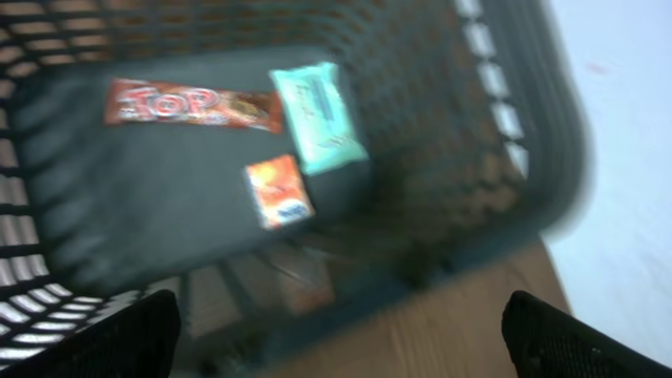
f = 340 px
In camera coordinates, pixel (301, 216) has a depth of 15.1 inches.
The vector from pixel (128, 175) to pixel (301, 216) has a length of 7.2 inches.
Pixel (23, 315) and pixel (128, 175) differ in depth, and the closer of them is pixel (23, 315).
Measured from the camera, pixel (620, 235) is 19.2 inches away.
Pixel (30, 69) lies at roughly 12.3 inches from the camera.
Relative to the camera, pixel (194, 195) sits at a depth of 14.5 inches.
